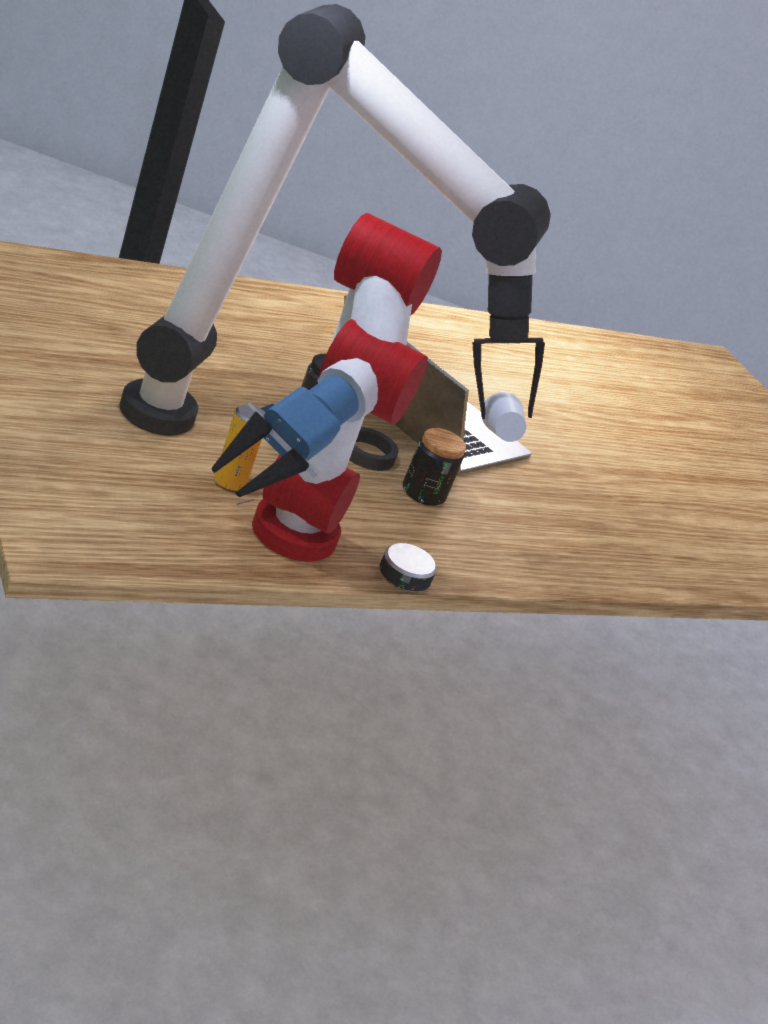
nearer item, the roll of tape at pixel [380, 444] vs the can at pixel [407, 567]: The can
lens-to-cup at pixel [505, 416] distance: 2.1 m
